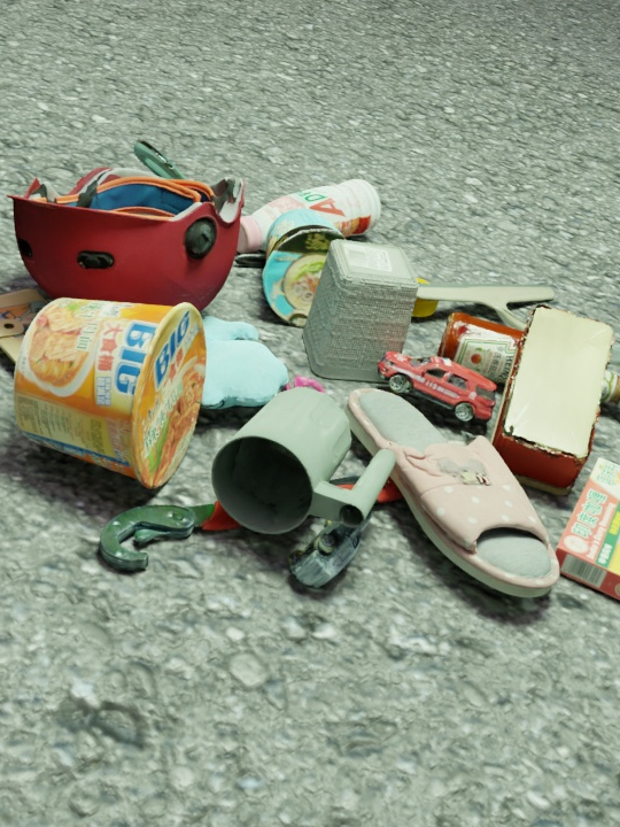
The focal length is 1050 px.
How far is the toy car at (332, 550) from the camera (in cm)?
81.9
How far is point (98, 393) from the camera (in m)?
0.792
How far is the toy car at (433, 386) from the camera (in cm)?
101.5
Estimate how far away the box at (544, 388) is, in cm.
97.8
